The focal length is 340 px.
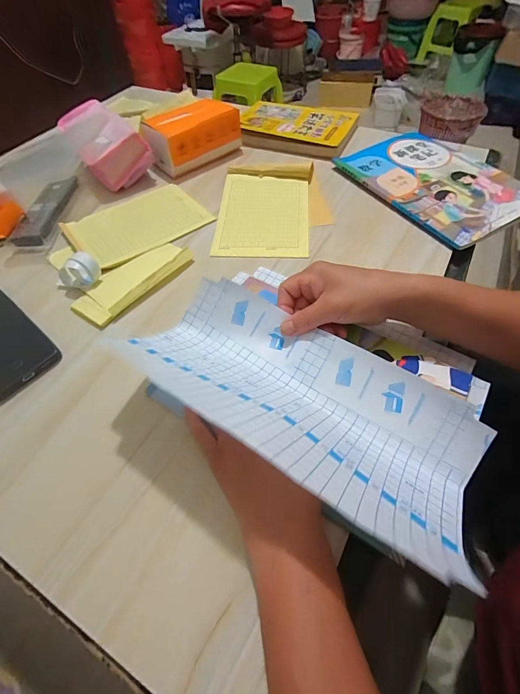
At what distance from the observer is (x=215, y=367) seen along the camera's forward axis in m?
0.32

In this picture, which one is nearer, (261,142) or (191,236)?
(191,236)

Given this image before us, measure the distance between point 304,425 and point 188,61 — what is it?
103.97 inches

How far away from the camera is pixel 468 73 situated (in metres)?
1.87

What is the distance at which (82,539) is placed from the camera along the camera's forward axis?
0.26 metres

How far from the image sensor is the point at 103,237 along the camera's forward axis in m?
0.47

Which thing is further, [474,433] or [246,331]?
[246,331]

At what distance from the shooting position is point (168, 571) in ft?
0.83

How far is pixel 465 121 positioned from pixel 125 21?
208.9 cm

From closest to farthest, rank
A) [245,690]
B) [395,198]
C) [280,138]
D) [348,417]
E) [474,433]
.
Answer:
[245,690]
[474,433]
[348,417]
[395,198]
[280,138]

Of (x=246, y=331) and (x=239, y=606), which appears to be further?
(x=246, y=331)

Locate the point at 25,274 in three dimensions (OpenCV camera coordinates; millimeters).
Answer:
(-304, -95, 439)

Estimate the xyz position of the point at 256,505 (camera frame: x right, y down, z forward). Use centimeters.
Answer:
(-0.3, 10.8, 23.0)

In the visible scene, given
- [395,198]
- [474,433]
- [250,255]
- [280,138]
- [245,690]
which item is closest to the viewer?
[245,690]

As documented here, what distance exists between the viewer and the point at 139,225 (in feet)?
1.59

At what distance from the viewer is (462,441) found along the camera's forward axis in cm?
26.1

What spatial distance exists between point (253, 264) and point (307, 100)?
2.46 meters

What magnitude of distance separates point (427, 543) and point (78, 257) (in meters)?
0.43

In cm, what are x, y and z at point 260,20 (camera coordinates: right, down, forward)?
(0.4, -182.1, 188.7)

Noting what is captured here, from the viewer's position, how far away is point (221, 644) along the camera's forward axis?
0.733ft

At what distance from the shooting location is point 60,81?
5.629 feet

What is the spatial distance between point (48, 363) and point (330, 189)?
1.557 ft

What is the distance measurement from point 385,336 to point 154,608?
0.31 meters
